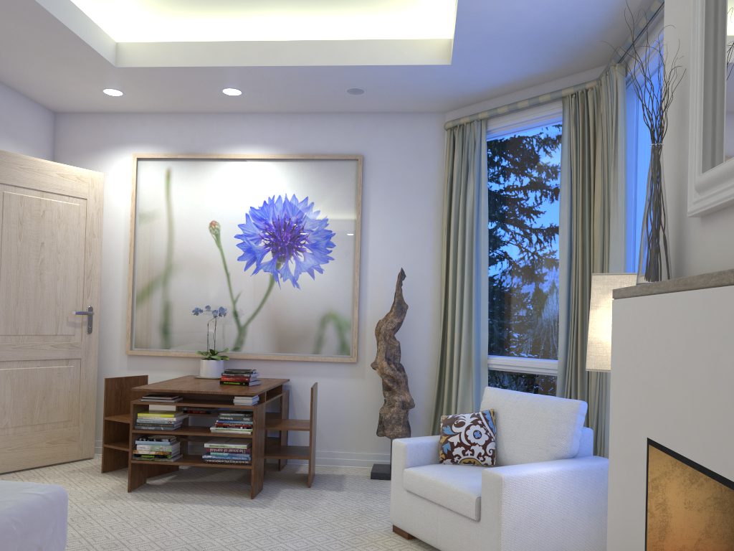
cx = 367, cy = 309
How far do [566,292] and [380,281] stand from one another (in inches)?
52.7

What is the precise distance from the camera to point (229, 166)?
457 centimetres

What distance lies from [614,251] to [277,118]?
8.41 feet

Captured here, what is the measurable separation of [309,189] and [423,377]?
1551mm

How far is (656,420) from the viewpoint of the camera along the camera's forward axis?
4.58 feet

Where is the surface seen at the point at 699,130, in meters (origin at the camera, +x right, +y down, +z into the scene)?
(0.71, -0.38, 1.36)

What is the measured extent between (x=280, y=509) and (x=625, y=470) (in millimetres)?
2236

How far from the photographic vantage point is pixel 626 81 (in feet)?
10.7

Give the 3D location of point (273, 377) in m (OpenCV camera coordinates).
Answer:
(-0.67, 0.48, 4.52)

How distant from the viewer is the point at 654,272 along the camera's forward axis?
1.52m

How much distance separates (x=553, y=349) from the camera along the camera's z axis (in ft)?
12.6

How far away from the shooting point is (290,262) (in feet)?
14.8

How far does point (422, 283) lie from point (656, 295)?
3.04m

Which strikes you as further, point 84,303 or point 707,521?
point 84,303

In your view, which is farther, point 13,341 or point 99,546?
point 13,341

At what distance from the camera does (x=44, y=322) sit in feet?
13.7

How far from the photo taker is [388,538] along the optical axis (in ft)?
9.88

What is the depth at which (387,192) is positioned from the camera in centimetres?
448

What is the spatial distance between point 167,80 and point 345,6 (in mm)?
1223

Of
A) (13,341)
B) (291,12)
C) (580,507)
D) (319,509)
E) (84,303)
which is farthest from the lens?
(84,303)

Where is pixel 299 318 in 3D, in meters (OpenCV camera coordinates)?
(-0.48, 0.07, 4.50)

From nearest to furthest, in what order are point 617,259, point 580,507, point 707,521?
point 707,521 < point 580,507 < point 617,259

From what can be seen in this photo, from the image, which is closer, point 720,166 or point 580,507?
point 720,166
